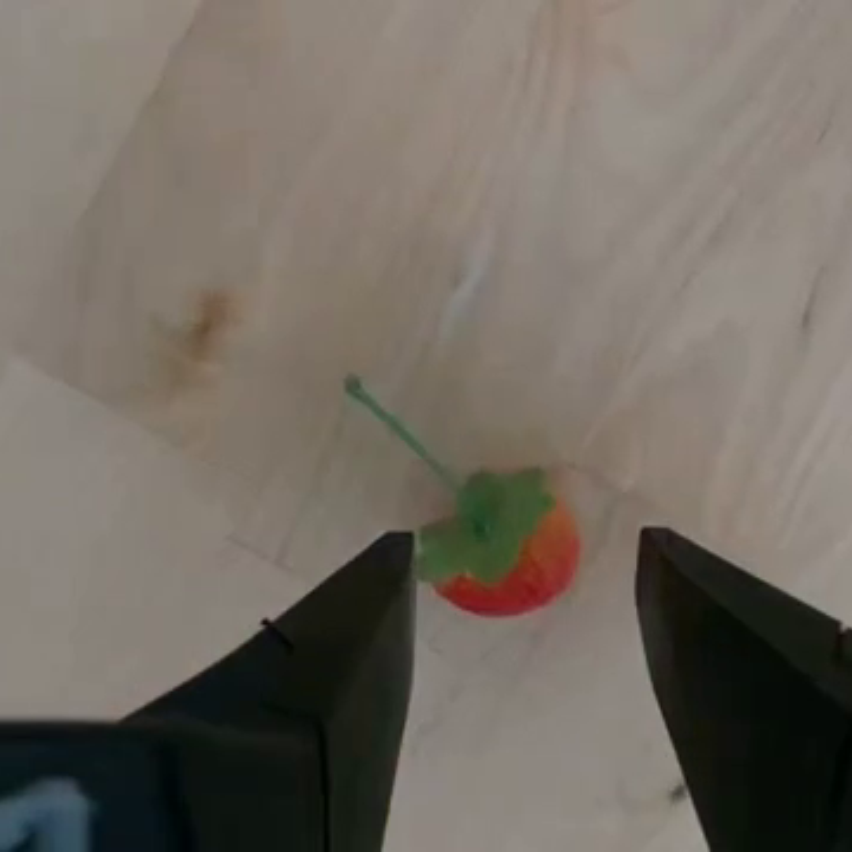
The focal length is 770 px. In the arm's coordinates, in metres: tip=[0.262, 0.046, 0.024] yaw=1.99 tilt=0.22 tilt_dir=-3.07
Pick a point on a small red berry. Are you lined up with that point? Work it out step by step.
Small red berry: pixel (500, 550)
Spot straight below the gripper: (494, 503)
Error right in the picture ~ 0.001 m
Error up in the picture ~ -0.008 m
Picture right, in the arm's axes = (cos(yaw), sin(yaw)) = (cos(1.99), sin(1.99)) = (-0.407, 0.913)
Picture up, in the arm's axes = (-sin(yaw), cos(yaw)) = (-0.913, -0.407)
Move = error right * picture right + error up * picture up = 0.001 * (-0.407, 0.913) + (-0.008) * (-0.913, -0.407) = (0.007, 0.004) m
Goal = tip + move = (0.262, 0.046) + (0.007, 0.004) = (0.269, 0.050) m
Length of the move = sqrt(0.007**2 + 0.004**2) = 0.008 m
Lined up (within 0.02 m)? 0.008 < 0.02, so yes
